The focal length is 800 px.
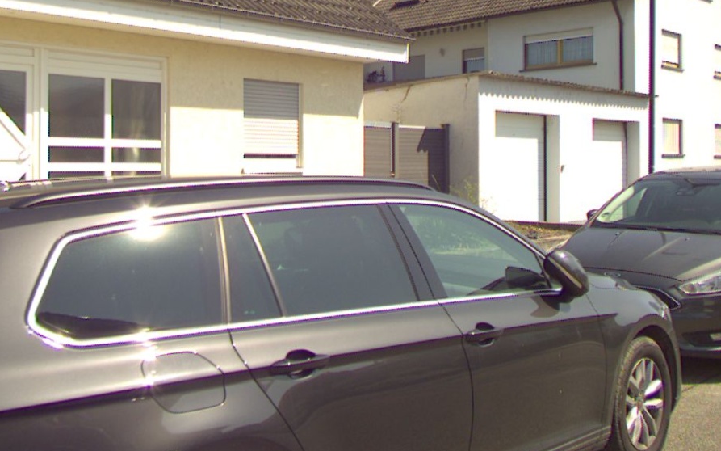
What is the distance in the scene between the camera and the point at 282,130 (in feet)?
37.7

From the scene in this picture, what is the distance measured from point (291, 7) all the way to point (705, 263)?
21.4ft

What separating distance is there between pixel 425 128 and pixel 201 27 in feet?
18.8

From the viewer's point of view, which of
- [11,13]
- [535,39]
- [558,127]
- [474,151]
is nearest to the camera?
[11,13]

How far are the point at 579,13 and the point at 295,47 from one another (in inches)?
719

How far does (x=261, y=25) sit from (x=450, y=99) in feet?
17.7

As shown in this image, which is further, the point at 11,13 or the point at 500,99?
the point at 500,99

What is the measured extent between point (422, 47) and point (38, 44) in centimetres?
2526

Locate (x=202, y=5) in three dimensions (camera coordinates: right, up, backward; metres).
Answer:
(-1.90, 2.54, -9.32)

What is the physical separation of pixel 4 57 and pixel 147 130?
2.20m

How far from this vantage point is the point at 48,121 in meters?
8.66

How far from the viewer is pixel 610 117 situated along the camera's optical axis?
745 inches

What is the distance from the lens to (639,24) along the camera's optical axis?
2579 cm

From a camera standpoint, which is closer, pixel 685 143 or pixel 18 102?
pixel 18 102

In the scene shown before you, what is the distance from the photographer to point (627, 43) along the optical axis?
25944 mm

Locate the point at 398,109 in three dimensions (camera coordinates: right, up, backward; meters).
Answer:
(0.70, 2.15, -15.53)

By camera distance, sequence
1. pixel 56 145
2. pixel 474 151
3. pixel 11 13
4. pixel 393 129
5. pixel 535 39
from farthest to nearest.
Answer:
1. pixel 535 39
2. pixel 474 151
3. pixel 393 129
4. pixel 56 145
5. pixel 11 13

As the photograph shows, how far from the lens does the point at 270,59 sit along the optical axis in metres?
11.2

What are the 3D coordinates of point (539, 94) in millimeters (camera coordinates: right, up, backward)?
(3351, 2423, -15791)

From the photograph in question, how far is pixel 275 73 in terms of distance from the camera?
11.2 metres

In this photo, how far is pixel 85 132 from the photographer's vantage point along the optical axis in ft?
29.8

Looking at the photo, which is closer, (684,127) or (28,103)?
(28,103)

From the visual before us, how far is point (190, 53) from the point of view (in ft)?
33.1
